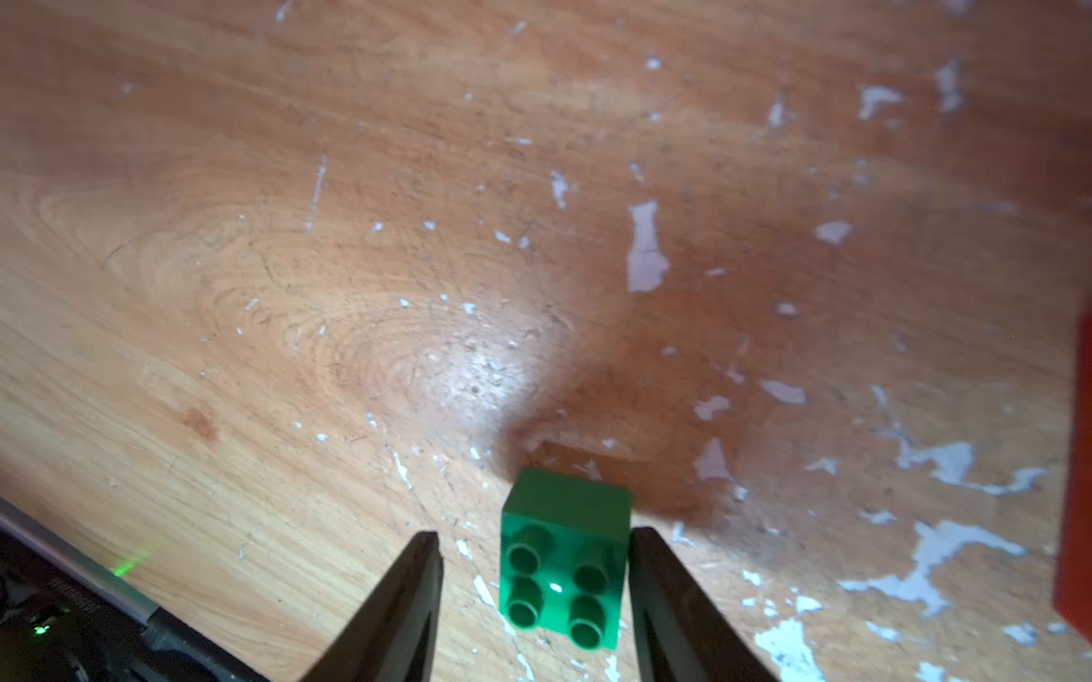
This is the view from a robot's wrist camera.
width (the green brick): 30 millimeters
